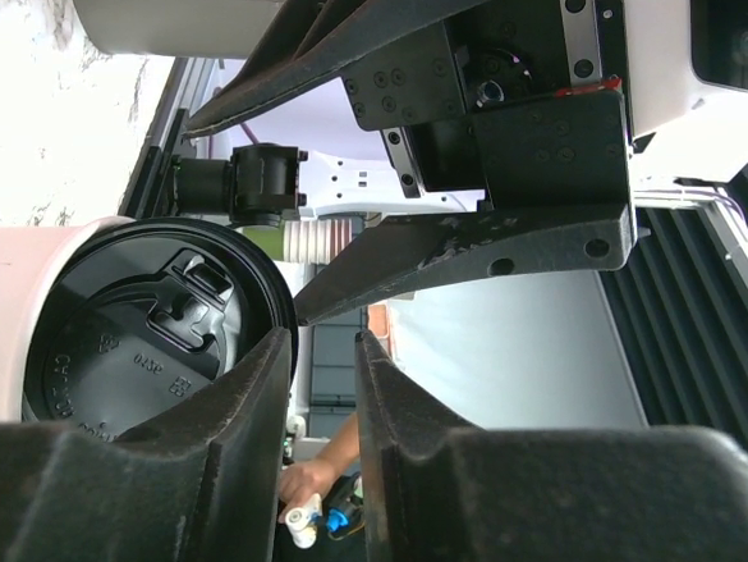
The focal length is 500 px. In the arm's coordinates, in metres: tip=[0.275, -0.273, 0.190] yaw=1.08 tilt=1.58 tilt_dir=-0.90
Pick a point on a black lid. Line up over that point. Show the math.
Black lid: pixel (155, 307)
Where the gripper would land: (45, 337)
Error right in the picture ≈ -0.013 m (as if seen from straight overhead; perspective puts the point's pixel right of the landing spot)
Error up in the picture ≈ -0.012 m (as if seen from straight overhead; perspective puts the point's pixel above the landing spot)
Picture right, in the arm's axes = (cos(yaw), sin(yaw)) = (cos(1.08), sin(1.08)) = (0.471, 0.882)
Picture up, in the arm's axes = (-sin(yaw), cos(yaw)) = (-0.882, 0.471)
Move = error right × picture right + error up × picture up = -0.013 × (0.471, 0.882) + (-0.012) × (-0.882, 0.471) = (0.004, -0.017) m
Target = tip + move = (0.275, -0.273) + (0.004, -0.017) = (0.279, -0.290) m
Distance to move = √(0.004² + (-0.017)²) = 0.017 m
Lined up before moving (within 0.02 m)? 0.017 < 0.02, so yes
